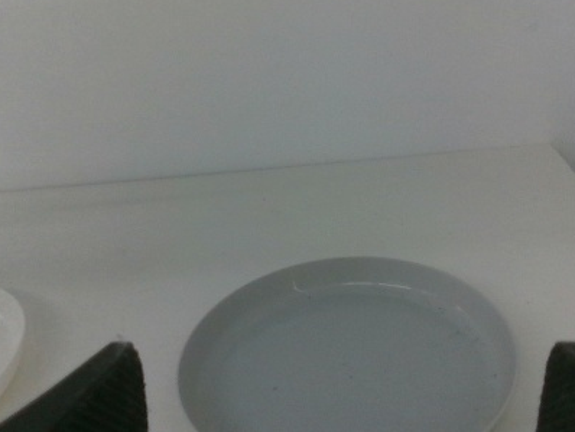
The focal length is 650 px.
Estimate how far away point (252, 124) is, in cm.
62.8
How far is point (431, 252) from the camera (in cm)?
48.1
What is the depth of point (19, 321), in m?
0.427
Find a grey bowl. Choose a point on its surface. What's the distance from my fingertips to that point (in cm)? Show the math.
Where the fingertips would meet: pixel (344, 390), depth ≈ 11.9 cm
Grey bowl: pixel (347, 364), depth ≈ 37.6 cm
Forward = object depth − fingertip depth = 37.6 − 11.9 = 25.7 cm
Right of the fingertips ≈ 1.6 cm
Down from the fingertips ≈ 5.3 cm
Total distance = √(forward² + right² + down²) = √(25.7² + 1.6² + 5.3²) = 26.3 cm
